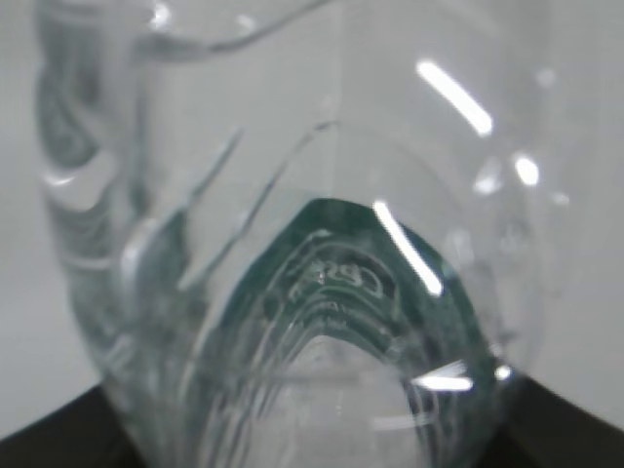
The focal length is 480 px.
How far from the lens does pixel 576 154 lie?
36.7 cm

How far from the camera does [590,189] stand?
0.36m

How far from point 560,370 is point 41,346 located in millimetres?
344

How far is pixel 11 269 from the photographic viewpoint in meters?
0.23

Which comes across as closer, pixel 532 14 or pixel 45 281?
pixel 45 281

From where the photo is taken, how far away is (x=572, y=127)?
1.209 feet

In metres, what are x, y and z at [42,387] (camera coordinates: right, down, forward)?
(-0.157, 0.099, 0.278)

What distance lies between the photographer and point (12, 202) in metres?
0.23

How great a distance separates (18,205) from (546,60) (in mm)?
366

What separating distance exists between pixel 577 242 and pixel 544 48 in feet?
0.49

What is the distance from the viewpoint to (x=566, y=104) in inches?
14.57

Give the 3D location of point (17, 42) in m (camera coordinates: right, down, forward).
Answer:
(-0.128, -0.075, 0.208)

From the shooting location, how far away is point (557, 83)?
0.37 meters

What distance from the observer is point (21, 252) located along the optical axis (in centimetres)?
23.9

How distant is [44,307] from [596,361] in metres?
0.37

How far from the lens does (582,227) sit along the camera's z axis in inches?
14.22

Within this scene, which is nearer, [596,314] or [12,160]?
[12,160]

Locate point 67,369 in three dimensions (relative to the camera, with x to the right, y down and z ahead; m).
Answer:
(-0.152, 0.094, 0.298)

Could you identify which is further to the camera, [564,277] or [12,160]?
[564,277]

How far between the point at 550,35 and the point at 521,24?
0.079 feet

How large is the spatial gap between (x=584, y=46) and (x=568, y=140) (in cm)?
7.4
